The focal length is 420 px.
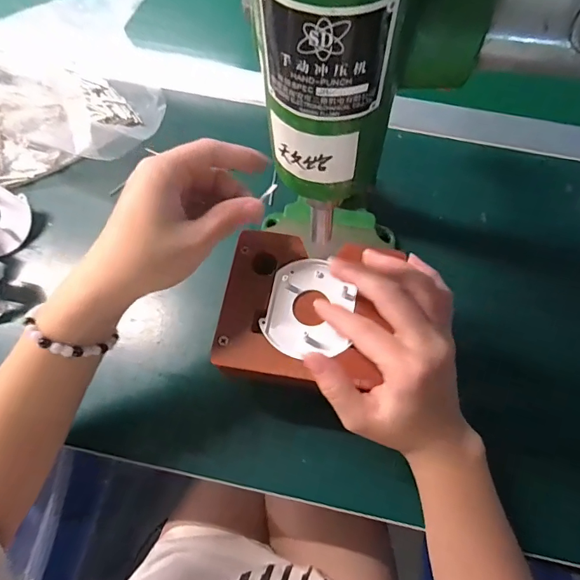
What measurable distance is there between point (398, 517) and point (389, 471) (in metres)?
0.03

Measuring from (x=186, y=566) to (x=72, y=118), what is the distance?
42.2 cm

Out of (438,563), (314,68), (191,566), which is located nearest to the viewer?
(314,68)

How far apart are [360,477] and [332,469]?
0.02m

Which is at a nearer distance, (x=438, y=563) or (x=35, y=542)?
(x=438, y=563)

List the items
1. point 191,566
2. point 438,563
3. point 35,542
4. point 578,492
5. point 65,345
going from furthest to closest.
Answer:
point 35,542
point 191,566
point 578,492
point 438,563
point 65,345

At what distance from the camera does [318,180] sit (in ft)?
0.53

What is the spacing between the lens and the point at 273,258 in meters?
0.30

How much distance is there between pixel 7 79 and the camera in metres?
0.43

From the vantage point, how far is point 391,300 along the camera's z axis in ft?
0.80

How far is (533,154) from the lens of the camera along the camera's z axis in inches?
15.95

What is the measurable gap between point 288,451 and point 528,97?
588 mm

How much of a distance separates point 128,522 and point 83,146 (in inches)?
26.02

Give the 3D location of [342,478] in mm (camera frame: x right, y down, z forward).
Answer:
(39, 140, 307)

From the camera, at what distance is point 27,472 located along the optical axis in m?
0.28

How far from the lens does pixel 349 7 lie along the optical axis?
102 mm

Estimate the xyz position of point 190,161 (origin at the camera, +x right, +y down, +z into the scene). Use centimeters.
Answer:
(-5.4, -7.0, 24.1)

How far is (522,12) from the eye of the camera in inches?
5.02

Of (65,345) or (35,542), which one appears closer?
(65,345)

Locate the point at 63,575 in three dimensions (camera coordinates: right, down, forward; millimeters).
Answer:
(-363, 460, 679)

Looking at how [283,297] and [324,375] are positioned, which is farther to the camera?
[283,297]

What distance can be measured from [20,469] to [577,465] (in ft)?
1.42

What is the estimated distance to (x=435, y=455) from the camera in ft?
0.82
